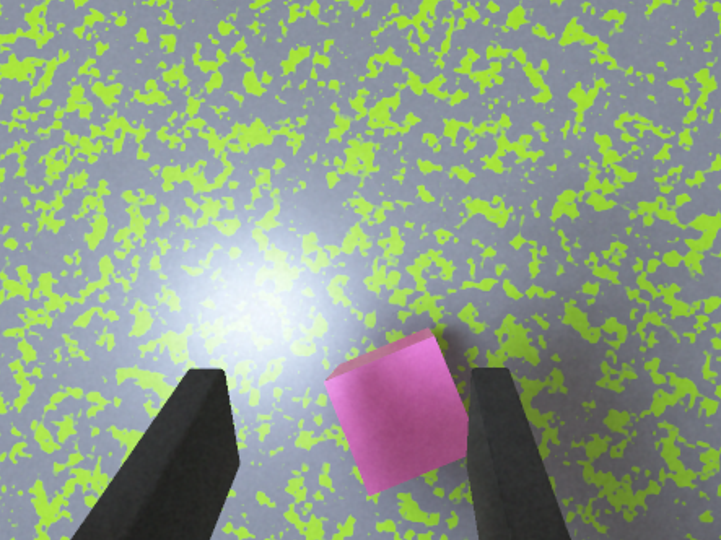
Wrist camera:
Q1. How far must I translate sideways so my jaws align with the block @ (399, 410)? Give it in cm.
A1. Right: 1.0 cm.

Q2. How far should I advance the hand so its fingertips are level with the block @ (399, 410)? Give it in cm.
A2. 5.0 cm.

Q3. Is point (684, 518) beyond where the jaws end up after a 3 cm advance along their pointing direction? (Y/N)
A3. Y.

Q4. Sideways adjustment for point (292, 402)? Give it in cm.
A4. Left: 3.3 cm.

